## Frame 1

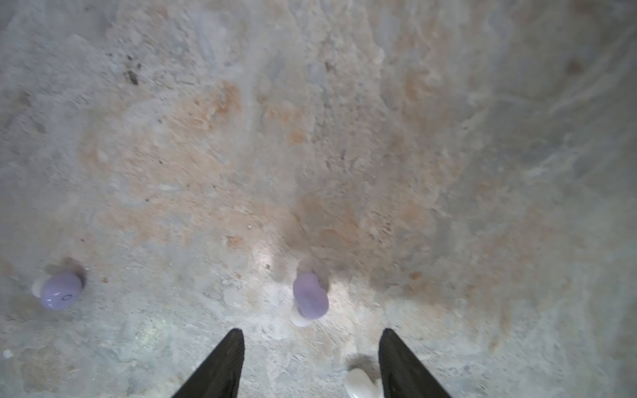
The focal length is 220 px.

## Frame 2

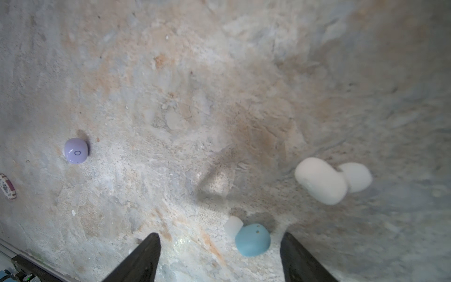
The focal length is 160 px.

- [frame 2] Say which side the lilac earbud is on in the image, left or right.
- Left
